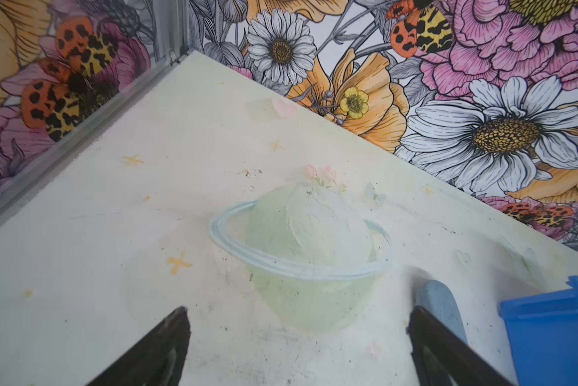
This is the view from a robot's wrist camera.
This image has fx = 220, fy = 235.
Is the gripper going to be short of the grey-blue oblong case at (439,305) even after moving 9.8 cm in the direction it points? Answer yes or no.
Yes.

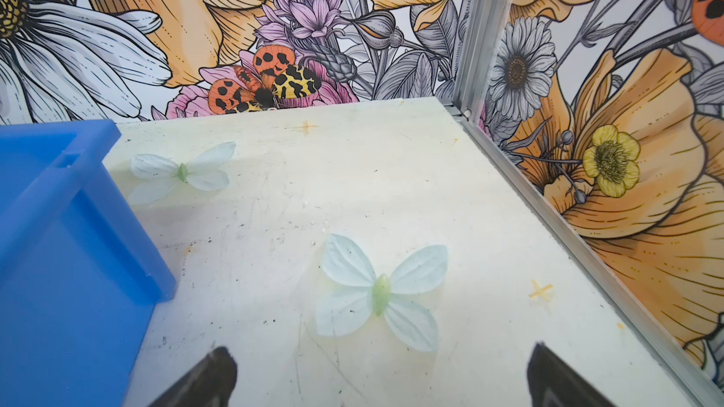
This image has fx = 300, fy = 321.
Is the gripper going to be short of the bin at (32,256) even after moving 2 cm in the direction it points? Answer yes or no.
Yes.

